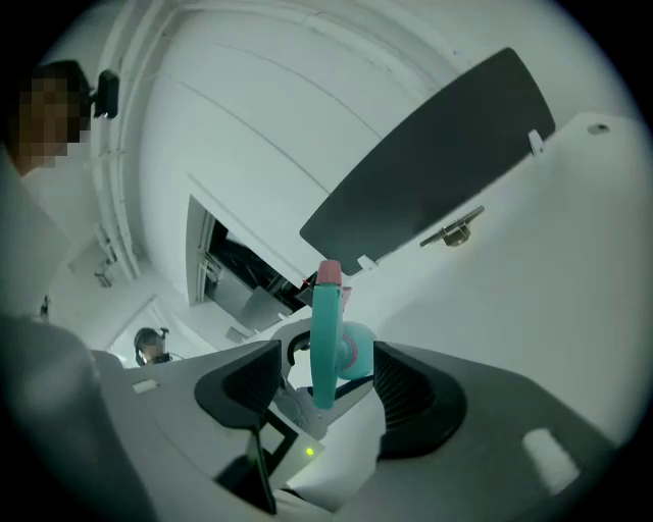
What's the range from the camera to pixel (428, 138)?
23.2 centimeters
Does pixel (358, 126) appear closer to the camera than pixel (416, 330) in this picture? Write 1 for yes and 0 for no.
0
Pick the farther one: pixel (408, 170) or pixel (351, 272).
pixel (351, 272)
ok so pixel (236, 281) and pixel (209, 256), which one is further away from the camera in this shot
pixel (236, 281)
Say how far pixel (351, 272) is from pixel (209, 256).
157.3 centimeters
